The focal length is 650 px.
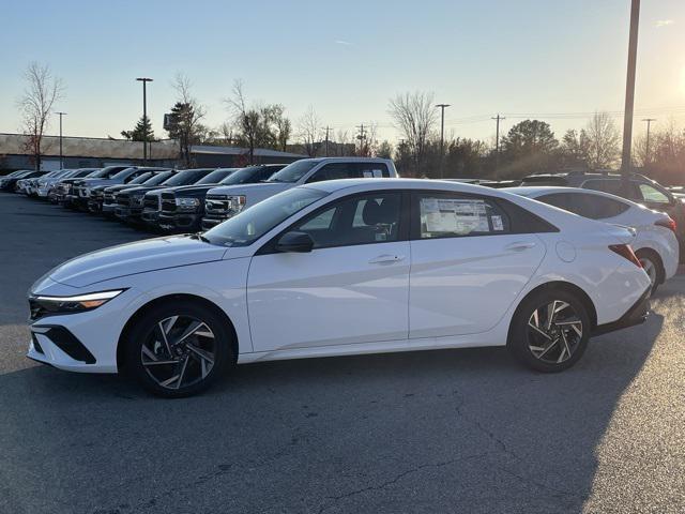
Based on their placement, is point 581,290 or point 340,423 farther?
point 581,290

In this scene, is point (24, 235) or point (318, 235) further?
point (24, 235)

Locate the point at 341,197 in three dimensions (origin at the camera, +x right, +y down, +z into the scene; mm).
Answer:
(-4, -485, 5320)

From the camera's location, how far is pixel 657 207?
12.9 m

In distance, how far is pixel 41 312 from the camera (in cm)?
477

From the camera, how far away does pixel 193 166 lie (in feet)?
167

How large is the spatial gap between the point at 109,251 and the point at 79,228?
1455 centimetres

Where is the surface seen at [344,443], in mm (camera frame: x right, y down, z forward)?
(10, 1169, 4078)

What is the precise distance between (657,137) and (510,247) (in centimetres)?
6930

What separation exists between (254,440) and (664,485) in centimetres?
239

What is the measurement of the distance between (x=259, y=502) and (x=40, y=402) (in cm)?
220

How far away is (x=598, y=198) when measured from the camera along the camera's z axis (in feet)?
30.5

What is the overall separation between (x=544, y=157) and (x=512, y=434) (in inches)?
2762

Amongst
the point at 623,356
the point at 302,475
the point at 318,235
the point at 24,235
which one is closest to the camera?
the point at 302,475

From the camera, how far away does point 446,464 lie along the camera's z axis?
3812 millimetres

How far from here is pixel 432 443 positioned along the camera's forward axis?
13.4 feet

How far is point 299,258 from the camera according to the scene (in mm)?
4941

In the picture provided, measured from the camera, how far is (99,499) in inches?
132

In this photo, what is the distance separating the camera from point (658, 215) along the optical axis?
30.0 feet

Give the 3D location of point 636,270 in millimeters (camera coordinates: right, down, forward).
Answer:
(2634, 120, 5840)

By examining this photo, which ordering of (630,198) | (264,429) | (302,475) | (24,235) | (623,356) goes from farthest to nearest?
(24,235) > (630,198) > (623,356) > (264,429) > (302,475)

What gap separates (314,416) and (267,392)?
1.96ft

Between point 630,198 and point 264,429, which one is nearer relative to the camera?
point 264,429
